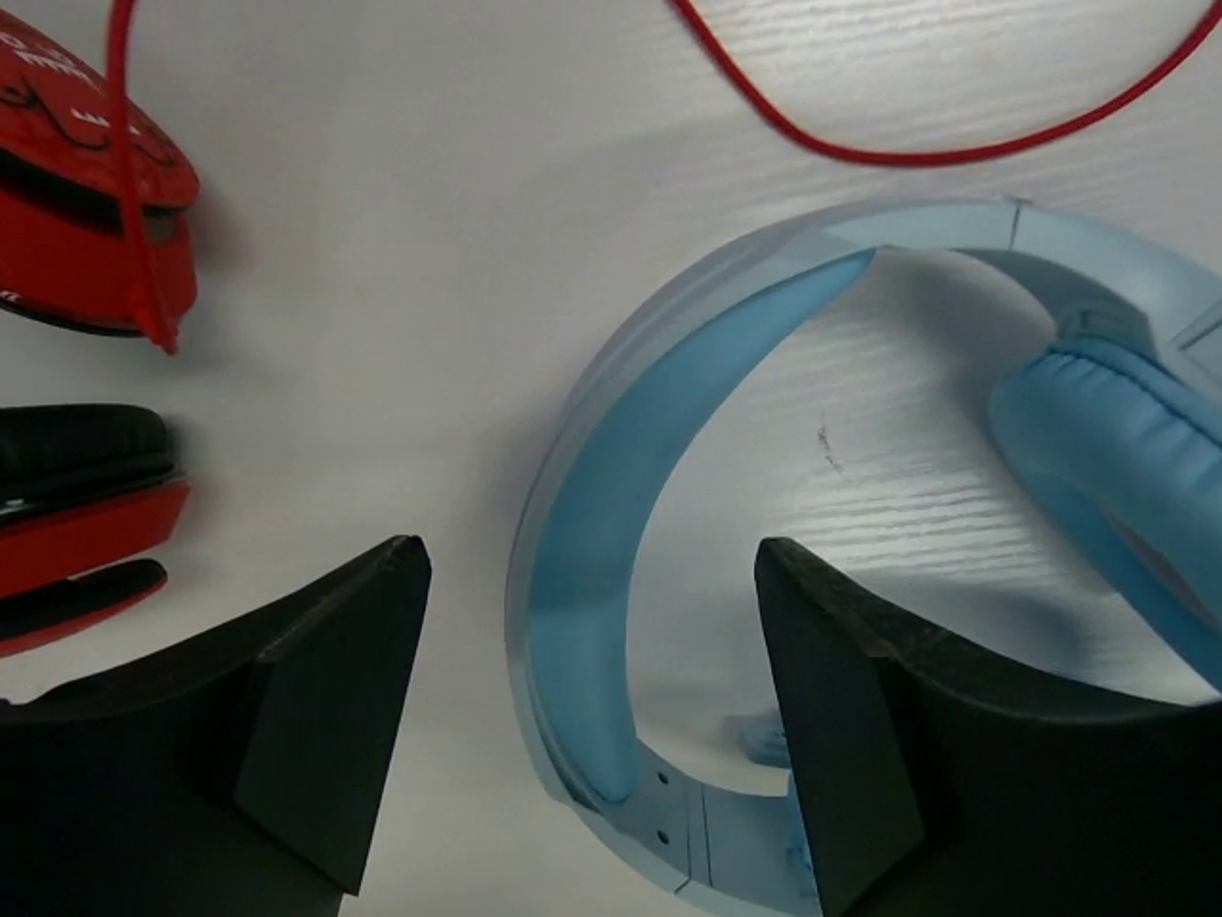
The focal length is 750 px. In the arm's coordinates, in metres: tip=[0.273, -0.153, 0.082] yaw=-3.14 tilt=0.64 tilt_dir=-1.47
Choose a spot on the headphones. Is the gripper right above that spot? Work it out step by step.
Headphones: pixel (1110, 421)
Going straight down, the gripper lands at: (593, 531)
Offset right in the image ≈ 0.099 m
Offset up in the image ≈ 0.027 m
Image right, in the arm's axes = (cos(yaw), sin(yaw)) = (cos(-3.14), sin(-3.14)) = (-1.000, -0.002)
Image up, in the arm's axes = (-sin(yaw), cos(yaw)) = (0.002, -1.000)
Move = offset right * image right + offset up * image up = 0.099 * (-1.000, -0.002) + 0.027 * (0.002, -1.000) = (-0.099, -0.027) m
Goal = tip + move = (0.273, -0.153) + (-0.099, -0.027) = (0.174, -0.180) m
Distance to move = sqrt((-0.099)^2 + (-0.027)^2) = 0.103 m
Lined up (within 0.02 m)? 0.103 >= 0.02, so no
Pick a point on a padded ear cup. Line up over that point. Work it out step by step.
Padded ear cup: pixel (62, 447)
Going straight down, the gripper lands at: (593, 531)
Offset right in the image ≈ -0.123 m
Offset up in the image ≈ 0.016 m
Image right, in the arm's axes = (cos(yaw), sin(yaw)) = (cos(-3.14), sin(-3.14)) = (-1.000, -0.002)
Image up, in the arm's axes = (-sin(yaw), cos(yaw)) = (0.002, -1.000)
Move = offset right * image right + offset up * image up = -0.123 * (-1.000, -0.002) + 0.016 * (0.002, -1.000) = (0.123, -0.016) m
Goal = tip + move = (0.273, -0.153) + (0.123, -0.016) = (0.396, -0.169) m
Distance to move = sqrt(0.123^2 + (-0.016)^2) = 0.124 m
Lined up already (within 0.02 m)? 0.124 >= 0.02, so no
